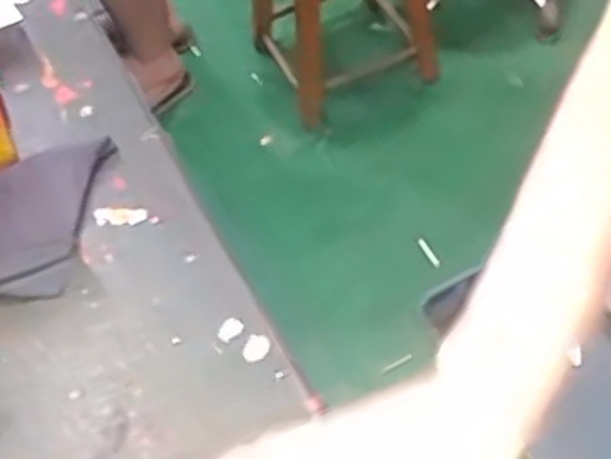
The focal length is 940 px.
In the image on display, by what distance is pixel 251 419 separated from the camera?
554 millimetres

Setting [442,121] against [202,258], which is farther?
[442,121]

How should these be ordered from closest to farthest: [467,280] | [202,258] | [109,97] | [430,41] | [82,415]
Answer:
1. [82,415]
2. [202,258]
3. [109,97]
4. [467,280]
5. [430,41]

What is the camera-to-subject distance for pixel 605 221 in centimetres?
38.7

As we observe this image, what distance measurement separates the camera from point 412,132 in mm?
1668

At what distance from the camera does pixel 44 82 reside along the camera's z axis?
29.13 inches

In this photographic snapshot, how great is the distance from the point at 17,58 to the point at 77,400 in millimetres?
301

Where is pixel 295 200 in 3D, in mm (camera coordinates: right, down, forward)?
(-17, -49, 1608)

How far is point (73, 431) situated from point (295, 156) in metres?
1.08

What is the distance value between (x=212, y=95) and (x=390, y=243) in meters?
0.43

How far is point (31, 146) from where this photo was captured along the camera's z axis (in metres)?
0.66

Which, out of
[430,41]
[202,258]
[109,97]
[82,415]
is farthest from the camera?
[430,41]

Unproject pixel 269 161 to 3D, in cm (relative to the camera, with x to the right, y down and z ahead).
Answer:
(-5.9, -11.4, 158.6)

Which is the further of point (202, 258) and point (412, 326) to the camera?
point (412, 326)

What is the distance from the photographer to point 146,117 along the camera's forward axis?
0.72 m

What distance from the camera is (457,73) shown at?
5.516 ft

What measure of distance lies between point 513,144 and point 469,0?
0.912 feet

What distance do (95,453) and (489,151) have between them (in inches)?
51.21

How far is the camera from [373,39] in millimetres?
1731

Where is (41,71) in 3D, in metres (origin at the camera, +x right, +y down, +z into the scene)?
(-0.204, -0.122, 0.739)

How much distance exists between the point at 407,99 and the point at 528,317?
4.238 ft

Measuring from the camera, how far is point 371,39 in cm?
172.9

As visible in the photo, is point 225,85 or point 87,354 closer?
point 87,354
